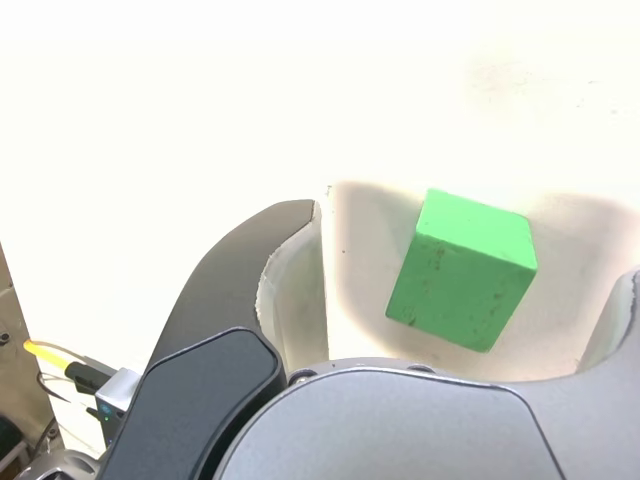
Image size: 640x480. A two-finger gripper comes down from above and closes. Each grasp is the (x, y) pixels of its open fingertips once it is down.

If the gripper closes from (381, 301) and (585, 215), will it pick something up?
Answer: Yes

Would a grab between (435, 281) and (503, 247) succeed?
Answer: No

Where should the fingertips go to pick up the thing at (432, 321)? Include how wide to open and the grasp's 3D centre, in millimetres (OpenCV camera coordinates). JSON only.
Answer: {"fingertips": [[383, 226], [538, 281]], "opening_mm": 63, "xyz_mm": [56, 5, 155]}

